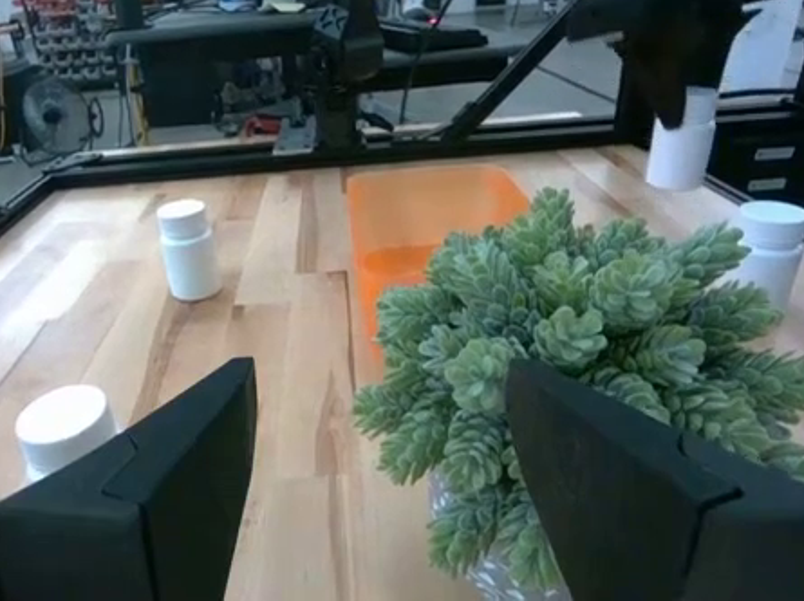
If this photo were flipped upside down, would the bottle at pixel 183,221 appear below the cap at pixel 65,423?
yes
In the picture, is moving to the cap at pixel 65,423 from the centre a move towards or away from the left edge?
towards
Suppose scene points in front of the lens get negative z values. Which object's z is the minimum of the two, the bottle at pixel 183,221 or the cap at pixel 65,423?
the bottle
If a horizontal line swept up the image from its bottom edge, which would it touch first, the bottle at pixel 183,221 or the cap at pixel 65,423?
the cap
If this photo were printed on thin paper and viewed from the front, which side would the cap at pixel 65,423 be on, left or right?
left
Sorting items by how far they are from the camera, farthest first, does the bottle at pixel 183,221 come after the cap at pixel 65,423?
no
